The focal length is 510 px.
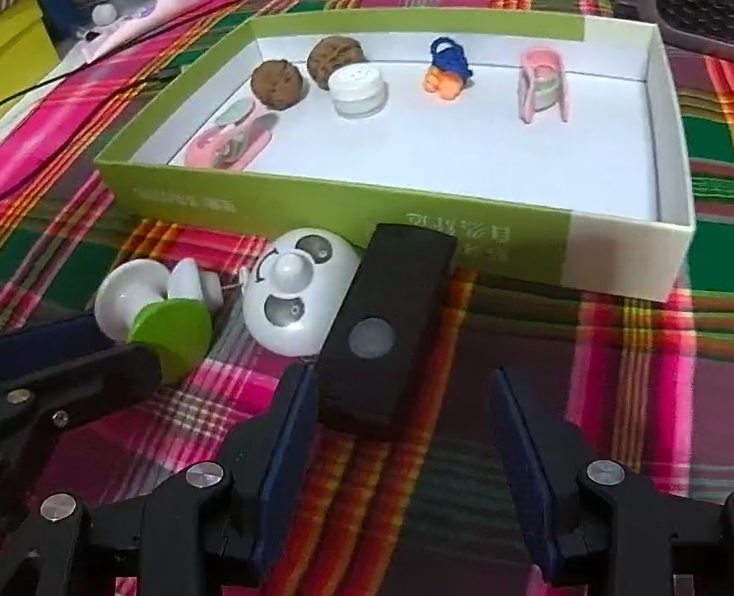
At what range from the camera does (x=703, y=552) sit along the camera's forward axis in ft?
0.202

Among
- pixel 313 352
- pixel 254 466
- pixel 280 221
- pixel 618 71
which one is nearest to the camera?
pixel 254 466

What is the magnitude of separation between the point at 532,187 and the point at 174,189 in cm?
14.5

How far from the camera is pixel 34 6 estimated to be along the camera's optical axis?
15.61 inches

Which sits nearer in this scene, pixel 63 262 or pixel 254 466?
pixel 254 466

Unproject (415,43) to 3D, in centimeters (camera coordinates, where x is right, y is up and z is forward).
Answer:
(2.5, 14.0, 25.4)

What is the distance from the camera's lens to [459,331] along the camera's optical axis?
0.159 meters

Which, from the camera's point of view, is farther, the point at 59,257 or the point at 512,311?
the point at 59,257

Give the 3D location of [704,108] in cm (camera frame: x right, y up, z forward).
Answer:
(17.3, 9.4, 20.4)

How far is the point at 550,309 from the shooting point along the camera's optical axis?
15.6 centimetres

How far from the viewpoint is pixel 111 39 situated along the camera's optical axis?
1.310ft

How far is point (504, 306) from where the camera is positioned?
0.528 feet

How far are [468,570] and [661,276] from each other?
0.104 m

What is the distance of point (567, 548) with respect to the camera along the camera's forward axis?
6.8cm

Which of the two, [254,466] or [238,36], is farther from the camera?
[238,36]

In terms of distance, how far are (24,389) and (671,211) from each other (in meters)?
0.205

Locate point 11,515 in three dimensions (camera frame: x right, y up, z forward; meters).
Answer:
(-0.074, -0.046, 0.079)

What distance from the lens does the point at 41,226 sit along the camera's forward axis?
250 mm

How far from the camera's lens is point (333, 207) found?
0.555ft

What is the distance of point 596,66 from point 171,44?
345mm

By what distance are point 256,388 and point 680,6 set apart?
289mm

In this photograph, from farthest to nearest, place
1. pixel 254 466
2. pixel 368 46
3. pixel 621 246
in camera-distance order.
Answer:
pixel 368 46 → pixel 621 246 → pixel 254 466

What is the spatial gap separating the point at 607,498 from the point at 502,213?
9.3 cm
